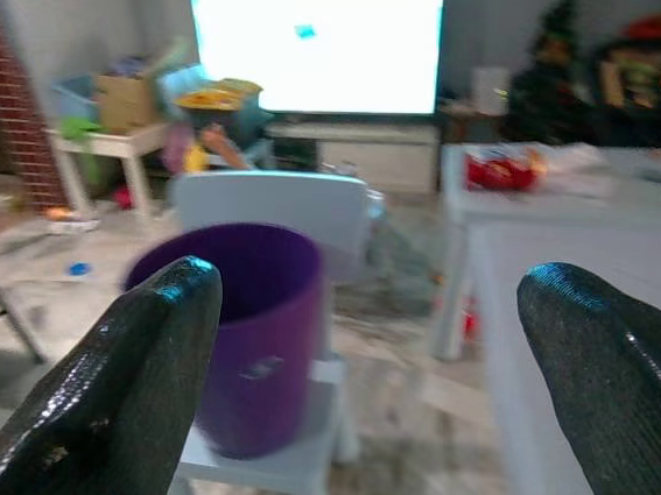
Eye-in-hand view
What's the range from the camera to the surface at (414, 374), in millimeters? 1193 millimeters
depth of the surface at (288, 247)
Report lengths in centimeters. 79 centimeters
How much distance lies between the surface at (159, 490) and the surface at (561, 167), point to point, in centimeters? 130 centimeters
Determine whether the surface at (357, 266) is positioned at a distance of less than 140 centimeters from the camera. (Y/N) Y
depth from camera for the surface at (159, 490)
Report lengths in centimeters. 7 centimeters
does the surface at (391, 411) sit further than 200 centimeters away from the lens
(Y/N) N
